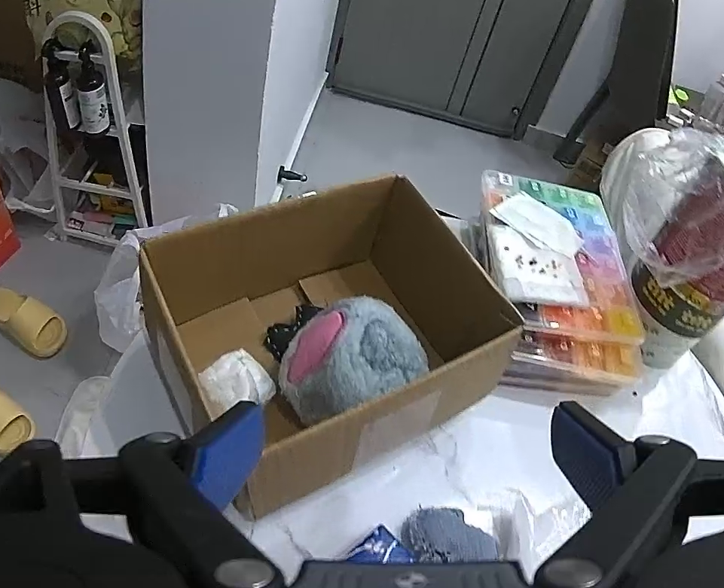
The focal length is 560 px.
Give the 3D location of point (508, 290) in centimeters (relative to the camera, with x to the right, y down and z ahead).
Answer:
(10.9, -0.2, 41.0)

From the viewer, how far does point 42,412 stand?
1.02 metres

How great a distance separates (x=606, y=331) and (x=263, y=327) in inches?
10.55

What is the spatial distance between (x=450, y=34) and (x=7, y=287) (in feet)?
5.11

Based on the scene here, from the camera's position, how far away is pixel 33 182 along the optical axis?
1.19 meters

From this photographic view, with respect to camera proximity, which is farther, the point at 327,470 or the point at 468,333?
the point at 468,333

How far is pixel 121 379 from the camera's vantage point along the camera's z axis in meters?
0.38

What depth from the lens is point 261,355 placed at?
15.65 inches

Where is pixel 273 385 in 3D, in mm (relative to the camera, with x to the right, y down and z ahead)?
(-58, 60, 364)

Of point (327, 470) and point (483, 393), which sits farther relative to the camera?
point (483, 393)

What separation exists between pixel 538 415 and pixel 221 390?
245 mm

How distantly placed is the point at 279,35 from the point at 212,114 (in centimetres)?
20.0

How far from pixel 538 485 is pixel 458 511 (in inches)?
2.82

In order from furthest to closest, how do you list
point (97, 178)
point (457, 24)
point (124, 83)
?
point (457, 24)
point (97, 178)
point (124, 83)

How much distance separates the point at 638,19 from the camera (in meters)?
1.38

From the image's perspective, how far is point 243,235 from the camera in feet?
1.22

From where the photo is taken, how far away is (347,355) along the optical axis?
1.080 ft

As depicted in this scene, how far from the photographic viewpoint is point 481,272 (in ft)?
1.22

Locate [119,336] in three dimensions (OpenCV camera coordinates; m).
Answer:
(-0.480, 0.086, 1.034)

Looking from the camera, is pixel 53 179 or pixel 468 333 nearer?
pixel 468 333

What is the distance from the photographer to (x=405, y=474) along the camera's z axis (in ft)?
1.24

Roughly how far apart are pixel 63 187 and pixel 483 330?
1150 mm

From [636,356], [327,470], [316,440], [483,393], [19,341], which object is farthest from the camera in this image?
[19,341]
